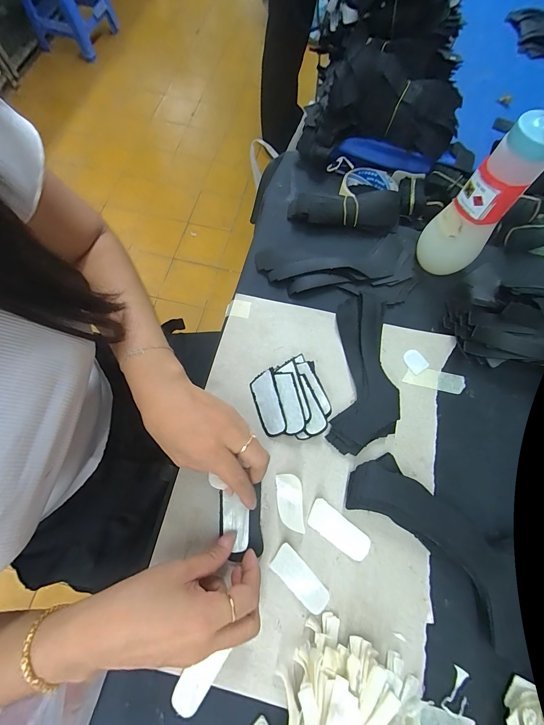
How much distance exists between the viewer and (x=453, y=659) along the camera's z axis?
11.08 inches

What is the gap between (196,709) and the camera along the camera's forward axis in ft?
0.86

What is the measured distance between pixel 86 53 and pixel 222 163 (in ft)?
3.40

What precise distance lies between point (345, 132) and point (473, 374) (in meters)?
0.40

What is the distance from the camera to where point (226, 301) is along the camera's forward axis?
1378 millimetres

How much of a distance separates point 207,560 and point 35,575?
0.25m

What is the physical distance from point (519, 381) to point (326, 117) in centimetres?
46.2

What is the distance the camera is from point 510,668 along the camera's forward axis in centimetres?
27.7

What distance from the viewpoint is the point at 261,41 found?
174.4 centimetres

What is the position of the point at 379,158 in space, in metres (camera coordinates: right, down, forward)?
(0.170, -0.324, 0.485)

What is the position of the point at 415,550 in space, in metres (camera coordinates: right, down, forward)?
(0.144, 0.189, 0.307)

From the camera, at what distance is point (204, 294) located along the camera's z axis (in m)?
1.39

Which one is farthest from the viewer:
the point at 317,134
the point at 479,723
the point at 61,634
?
the point at 317,134

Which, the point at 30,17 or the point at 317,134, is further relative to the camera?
the point at 30,17

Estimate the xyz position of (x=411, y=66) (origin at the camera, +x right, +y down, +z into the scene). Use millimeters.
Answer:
(189, -401, 414)

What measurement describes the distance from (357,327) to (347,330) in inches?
0.52

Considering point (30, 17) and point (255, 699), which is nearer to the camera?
point (255, 699)

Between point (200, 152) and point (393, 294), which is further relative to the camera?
point (200, 152)

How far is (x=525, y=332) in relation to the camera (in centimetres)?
33.5

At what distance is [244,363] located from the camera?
0.37m

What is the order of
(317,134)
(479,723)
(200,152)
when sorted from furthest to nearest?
(200,152) > (317,134) > (479,723)

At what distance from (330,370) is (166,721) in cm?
35.7

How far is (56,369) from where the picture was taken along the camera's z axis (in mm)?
216
